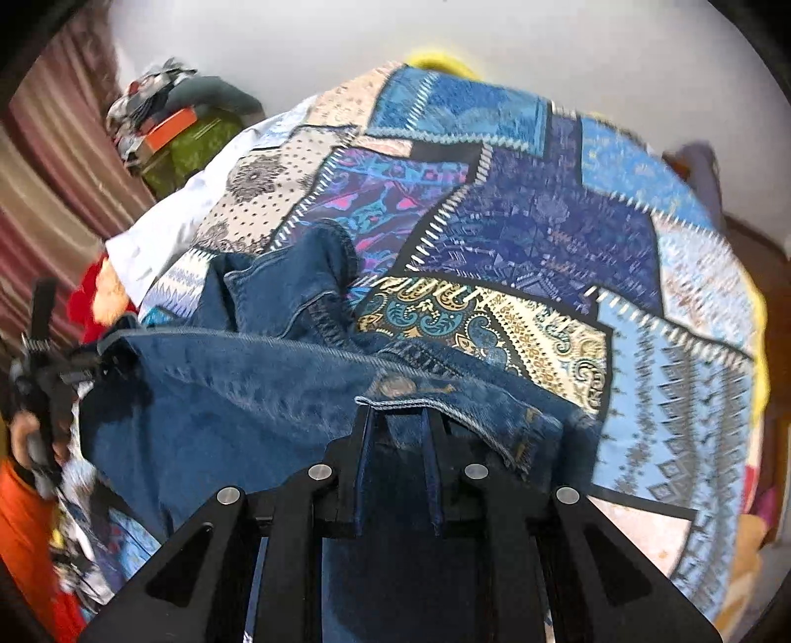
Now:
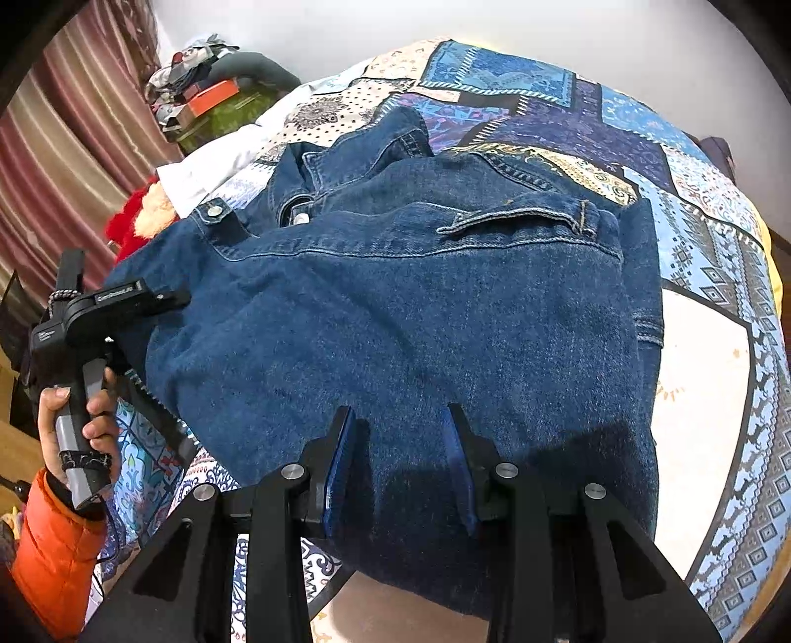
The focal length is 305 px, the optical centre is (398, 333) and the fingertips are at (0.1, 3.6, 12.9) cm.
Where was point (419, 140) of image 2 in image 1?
[331, 311]
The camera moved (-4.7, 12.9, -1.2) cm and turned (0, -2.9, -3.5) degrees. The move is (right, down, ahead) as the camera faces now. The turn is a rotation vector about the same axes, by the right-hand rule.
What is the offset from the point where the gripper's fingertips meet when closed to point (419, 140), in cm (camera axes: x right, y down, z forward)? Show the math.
Match in image 1: (331, 311)
Lens distortion: too large to triangulate
Depth by eye: about 19.6 cm
Right of the camera: about 1.6 cm
Down from the camera: about -14.6 cm
Offset = (right, down, depth) - fingertips = (1.6, -14.6, 19.6) - (0.1, 3.6, 12.9) = (1.5, -18.2, 6.7) cm
Between the fingers? no
